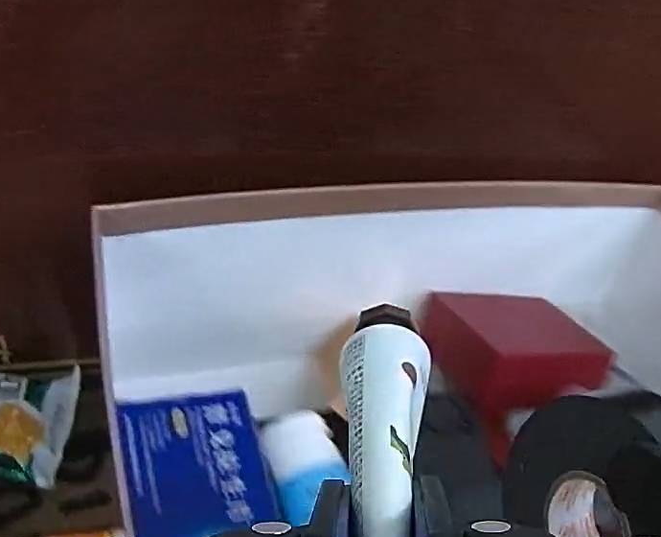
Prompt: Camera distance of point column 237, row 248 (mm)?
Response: 302 millimeters.

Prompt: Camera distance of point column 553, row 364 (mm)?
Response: 334 millimeters.

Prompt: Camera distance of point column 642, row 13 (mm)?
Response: 290 millimeters.

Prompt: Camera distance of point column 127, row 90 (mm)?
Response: 254 millimeters.

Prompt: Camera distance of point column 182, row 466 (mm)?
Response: 260 millimeters.

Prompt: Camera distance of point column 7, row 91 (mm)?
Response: 237 millimeters.

